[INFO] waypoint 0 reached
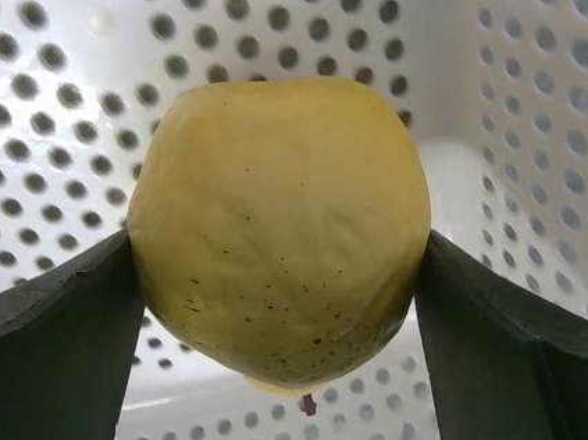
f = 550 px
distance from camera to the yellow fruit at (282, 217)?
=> Roughly 4.5 inches.
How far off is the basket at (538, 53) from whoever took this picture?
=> Roughly 5.2 inches.
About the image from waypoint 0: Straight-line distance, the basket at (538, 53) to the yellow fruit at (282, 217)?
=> Roughly 3.0 inches.
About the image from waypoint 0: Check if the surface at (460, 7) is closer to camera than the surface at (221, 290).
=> No.
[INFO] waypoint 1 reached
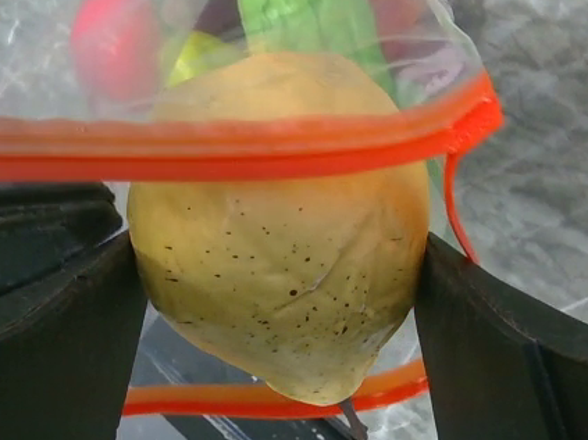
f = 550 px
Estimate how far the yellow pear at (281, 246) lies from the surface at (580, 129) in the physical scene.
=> Roughly 7.5 inches.
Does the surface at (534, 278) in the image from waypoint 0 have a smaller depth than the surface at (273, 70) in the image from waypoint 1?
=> No.
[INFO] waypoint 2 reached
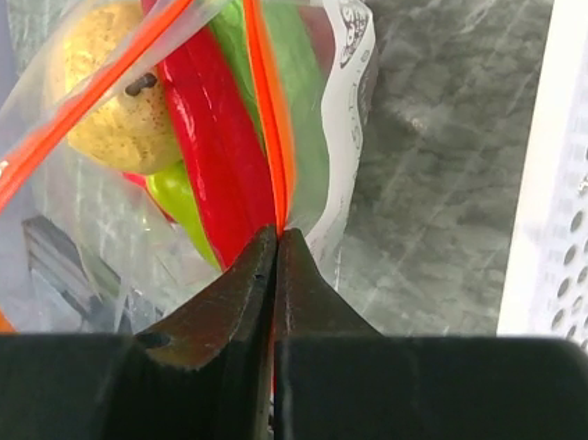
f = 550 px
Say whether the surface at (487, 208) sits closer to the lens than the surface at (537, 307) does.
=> No.
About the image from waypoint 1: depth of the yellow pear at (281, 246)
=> Roughly 4.3 inches.
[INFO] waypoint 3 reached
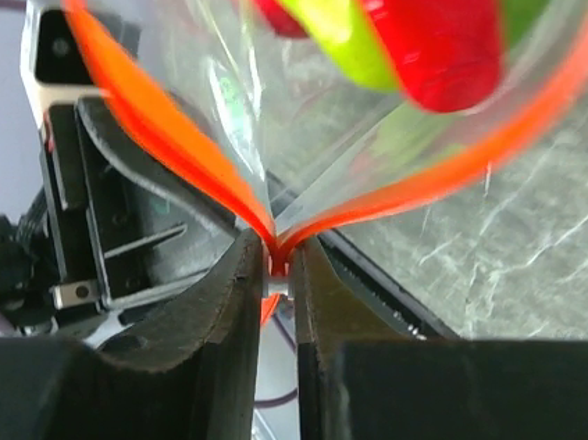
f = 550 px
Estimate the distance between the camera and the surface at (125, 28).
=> Roughly 11.4 inches.
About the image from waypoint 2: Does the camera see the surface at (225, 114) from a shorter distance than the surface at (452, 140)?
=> Yes.
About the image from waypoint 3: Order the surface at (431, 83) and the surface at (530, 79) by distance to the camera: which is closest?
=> The surface at (431, 83).
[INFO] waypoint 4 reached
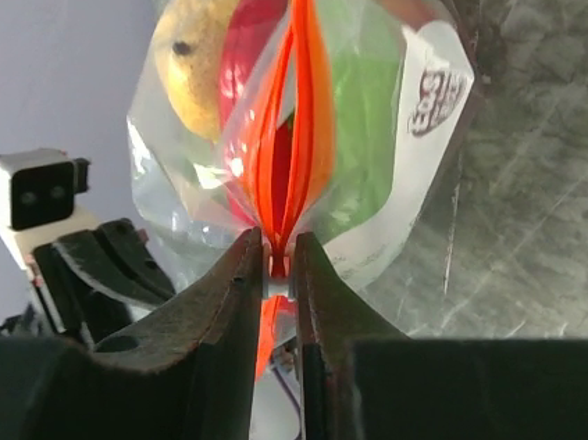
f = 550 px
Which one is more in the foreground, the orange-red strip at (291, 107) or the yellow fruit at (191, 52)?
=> The orange-red strip.
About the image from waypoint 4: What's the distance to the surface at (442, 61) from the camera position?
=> Roughly 5.6 inches.
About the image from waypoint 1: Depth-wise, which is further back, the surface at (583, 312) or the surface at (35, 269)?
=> The surface at (583, 312).
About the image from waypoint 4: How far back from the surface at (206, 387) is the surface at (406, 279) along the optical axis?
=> Roughly 12.2 inches.
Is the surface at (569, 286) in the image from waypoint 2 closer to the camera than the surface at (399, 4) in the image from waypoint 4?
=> No.
